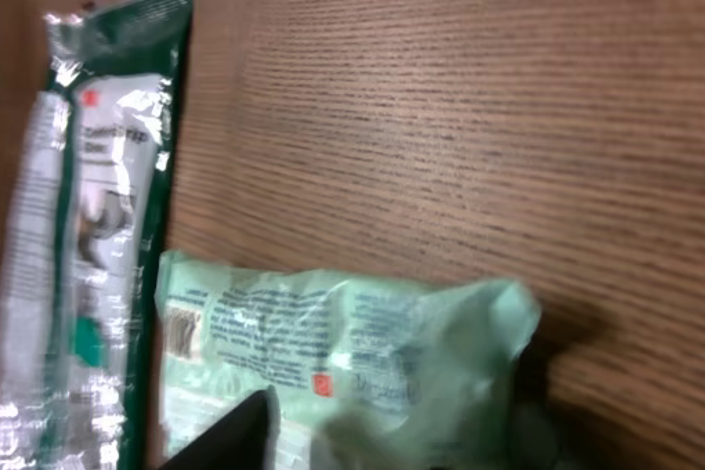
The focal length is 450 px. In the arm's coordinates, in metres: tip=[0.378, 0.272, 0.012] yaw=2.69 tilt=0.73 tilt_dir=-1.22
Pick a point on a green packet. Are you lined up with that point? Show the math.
Green packet: at (382, 353)
Going straight down, the gripper lands at: (399, 409)
Error right in the image ≈ -0.003 m
Error up in the image ≈ 0.012 m
Image right, in the arm's axes = (cos(yaw), sin(yaw)) = (cos(2.69), sin(2.69)) = (-0.900, 0.436)
Image up, in the arm's axes = (-sin(yaw), cos(yaw)) = (-0.436, -0.900)
Move = error right * image right + error up * image up = -0.003 * (-0.900, 0.436) + 0.012 * (-0.436, -0.900) = (-0.003, -0.012) m
Goal = tip + move = (0.378, 0.272) + (-0.003, -0.012) = (0.375, 0.260) m
Distance to move = sqrt((-0.003)^2 + (-0.012)^2) = 0.012 m
Lined up (within 0.02 m)? 0.012 < 0.02, so yes
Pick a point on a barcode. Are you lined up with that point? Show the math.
Barcode: at (183, 318)
Going straight down, the gripper lands at: (399, 409)
Error right in the image ≈ -0.091 m
Error up in the image ≈ 0.014 m
Image right, in the arm's axes = (cos(yaw), sin(yaw)) = (cos(2.69), sin(2.69)) = (-0.900, 0.436)
Image up, in the arm's axes = (-sin(yaw), cos(yaw)) = (-0.436, -0.900)
Move = error right * image right + error up * image up = -0.091 * (-0.900, 0.436) + 0.014 * (-0.436, -0.900) = (0.076, -0.052) m
Goal = tip + move = (0.378, 0.272) + (0.076, -0.052) = (0.454, 0.220) m
Distance to move = sqrt(0.076^2 + (-0.052)^2) = 0.092 m
Lined up (within 0.02 m)? 0.092 >= 0.02, so no
